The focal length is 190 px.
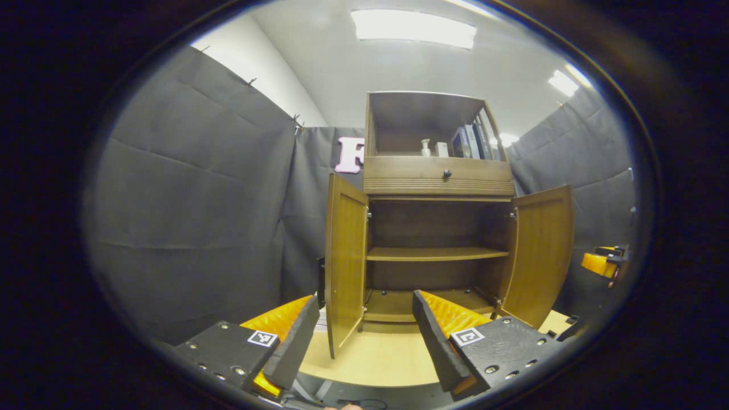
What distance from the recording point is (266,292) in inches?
27.97

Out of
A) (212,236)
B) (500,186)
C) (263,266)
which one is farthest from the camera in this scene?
(263,266)

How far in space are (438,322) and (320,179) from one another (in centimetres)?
88.5

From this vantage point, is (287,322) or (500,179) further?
(500,179)

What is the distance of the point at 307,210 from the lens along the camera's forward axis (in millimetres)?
874

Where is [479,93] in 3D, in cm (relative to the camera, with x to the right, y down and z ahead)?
(58.3, -64.8, 59.3)

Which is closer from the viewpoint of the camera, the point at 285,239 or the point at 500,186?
the point at 500,186

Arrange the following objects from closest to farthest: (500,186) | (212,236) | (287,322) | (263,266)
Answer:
(287,322) → (500,186) → (212,236) → (263,266)

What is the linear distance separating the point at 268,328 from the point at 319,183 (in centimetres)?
86.4

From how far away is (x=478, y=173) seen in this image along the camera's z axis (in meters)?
0.380

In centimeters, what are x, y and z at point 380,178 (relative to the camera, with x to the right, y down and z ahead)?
(3.9, -7.4, 40.4)

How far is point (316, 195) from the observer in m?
0.881

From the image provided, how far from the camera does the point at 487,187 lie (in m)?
0.371

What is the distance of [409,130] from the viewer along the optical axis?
47.4 cm

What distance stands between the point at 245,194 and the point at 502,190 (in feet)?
2.917

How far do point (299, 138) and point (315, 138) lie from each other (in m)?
0.099

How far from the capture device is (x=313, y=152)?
90.5 cm

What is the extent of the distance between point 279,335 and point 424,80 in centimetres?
101.8

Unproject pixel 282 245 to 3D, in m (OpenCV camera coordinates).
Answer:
(-0.418, 0.225, 0.861)

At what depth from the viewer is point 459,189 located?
0.381 m

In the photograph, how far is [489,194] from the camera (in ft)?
1.218

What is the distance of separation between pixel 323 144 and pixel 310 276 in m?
0.791

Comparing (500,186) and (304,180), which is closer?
(500,186)
